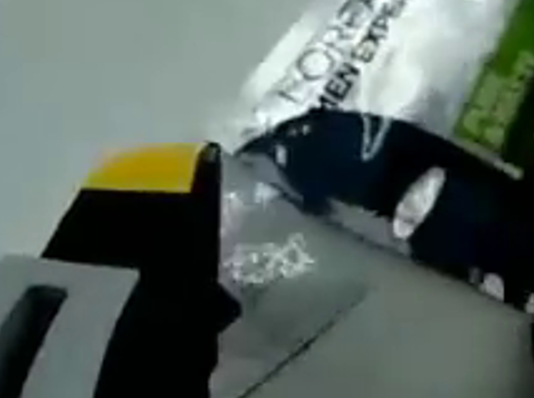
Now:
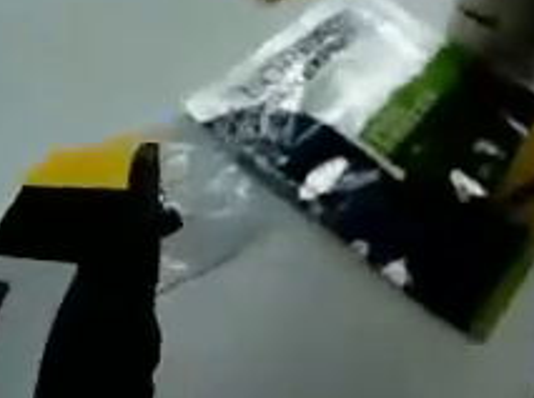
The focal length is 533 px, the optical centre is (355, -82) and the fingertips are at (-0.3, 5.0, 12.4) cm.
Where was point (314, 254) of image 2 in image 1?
[430, 308]
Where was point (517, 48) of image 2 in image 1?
out of view
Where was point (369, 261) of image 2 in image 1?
[506, 300]
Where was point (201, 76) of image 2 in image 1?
[222, 79]
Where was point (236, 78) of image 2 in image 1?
[268, 79]
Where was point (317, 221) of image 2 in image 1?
[416, 262]
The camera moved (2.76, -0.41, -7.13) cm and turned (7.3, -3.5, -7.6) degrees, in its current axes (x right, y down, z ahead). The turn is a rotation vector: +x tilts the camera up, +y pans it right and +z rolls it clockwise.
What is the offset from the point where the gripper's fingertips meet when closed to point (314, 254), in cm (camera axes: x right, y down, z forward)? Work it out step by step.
In image 1: (430, 308)
Lens distortion: too large to triangulate
Estimated depth ≈ 17.2 cm
Right of the camera ≈ -1.5 cm
Down from the camera ≈ 12.7 cm
From the fingertips = (right, down, depth) - fingertips = (-1.5, 12.7, 17.2) - (-0.3, 5.0, 12.4) = (-1.2, 7.7, 4.8) cm
Between the fingers? no
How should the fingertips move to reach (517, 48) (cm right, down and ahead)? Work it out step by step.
In image 1: out of view, so can't triangulate
Estimated depth ≈ 24.3 cm
Right of the camera ≈ 7.8 cm
Down from the camera ≈ 6.3 cm
From the fingertips = (right, down, depth) - fingertips = (7.8, 6.3, 24.3) - (-0.3, 5.0, 12.4) = (8.1, 1.3, 11.9) cm
Between the fingers? no
